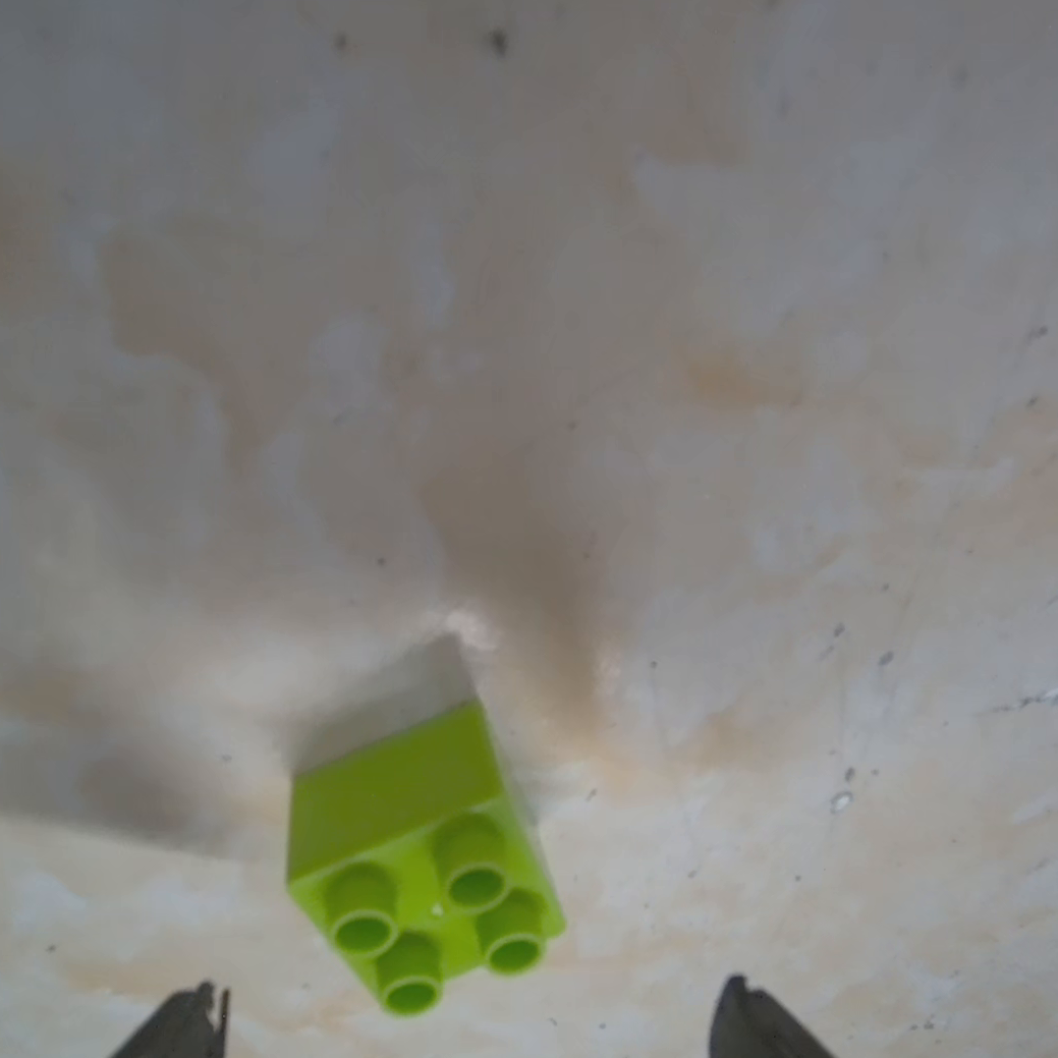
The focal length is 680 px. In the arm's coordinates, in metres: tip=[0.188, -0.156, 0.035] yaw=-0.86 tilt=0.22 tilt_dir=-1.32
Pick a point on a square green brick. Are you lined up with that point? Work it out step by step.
Square green brick: at (422, 878)
Spot straight below the gripper: (442, 978)
Gap right in the picture ~ -0.002 m
Gap up in the picture ~ 0.016 m
Picture right, in the arm's axes = (cos(yaw), sin(yaw)) = (cos(-0.86), sin(-0.86)) = (0.652, -0.758)
Picture up, in the arm's axes = (-sin(yaw), cos(yaw)) = (0.758, 0.652)
Move = gap right * picture right + gap up * picture up = -0.002 * (0.652, -0.758) + 0.016 * (0.758, 0.652) = (0.011, 0.012) m
New position = tip + move = (0.188, -0.156) + (0.011, 0.012) = (0.199, -0.144) m
Distance to move = sqrt(0.011**2 + 0.012**2) = 0.016 m
Lined up (within 0.02 m)? 0.016 < 0.02, so yes
